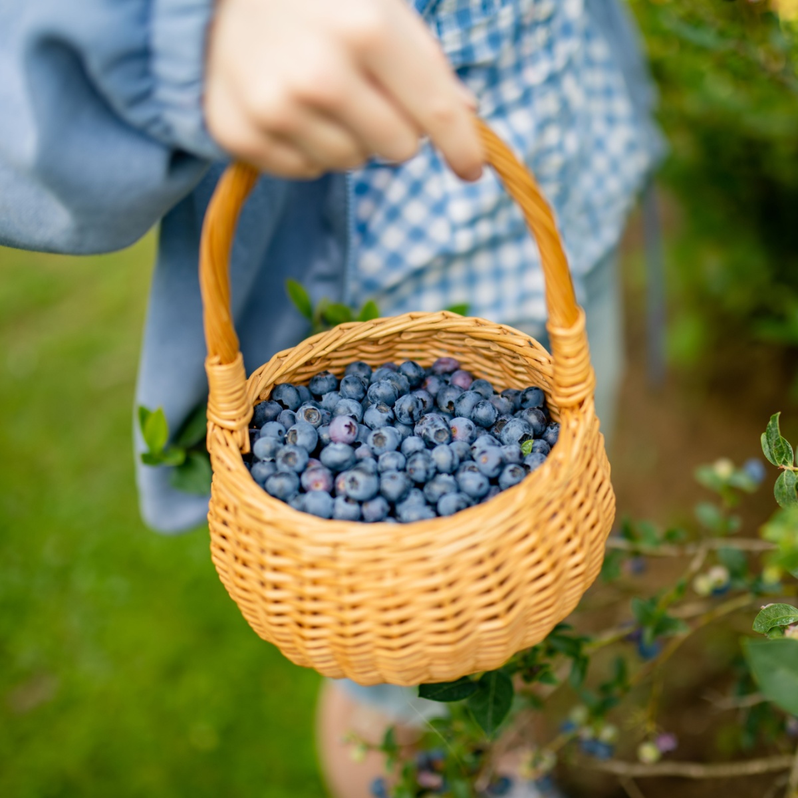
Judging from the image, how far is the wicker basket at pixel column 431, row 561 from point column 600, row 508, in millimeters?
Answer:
97 millimeters
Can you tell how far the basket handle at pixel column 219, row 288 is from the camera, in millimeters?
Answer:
515 millimeters
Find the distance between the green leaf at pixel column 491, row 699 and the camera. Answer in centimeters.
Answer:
58.7 centimeters
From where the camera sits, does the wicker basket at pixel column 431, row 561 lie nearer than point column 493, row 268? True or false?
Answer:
true
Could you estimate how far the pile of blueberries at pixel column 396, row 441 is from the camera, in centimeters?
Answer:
56.0 centimeters
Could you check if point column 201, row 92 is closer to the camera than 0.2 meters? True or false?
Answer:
false
